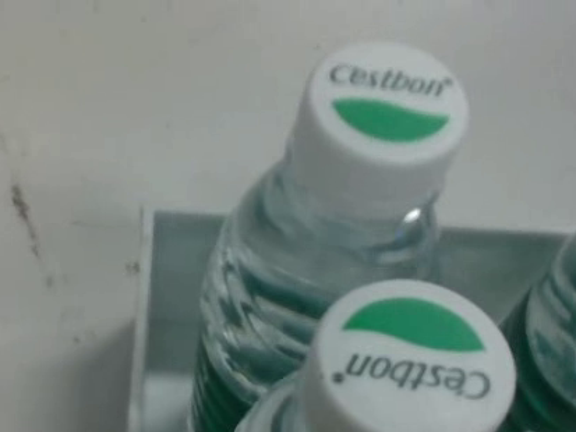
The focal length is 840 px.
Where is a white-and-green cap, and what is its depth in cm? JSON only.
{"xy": [381, 119], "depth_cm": 16.4}
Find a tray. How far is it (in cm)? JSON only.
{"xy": [490, 265], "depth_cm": 31.7}
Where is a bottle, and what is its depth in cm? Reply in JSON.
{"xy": [338, 219], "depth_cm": 17.7}
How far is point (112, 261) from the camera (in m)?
0.379
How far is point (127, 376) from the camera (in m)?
0.353
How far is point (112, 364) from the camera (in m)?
0.356
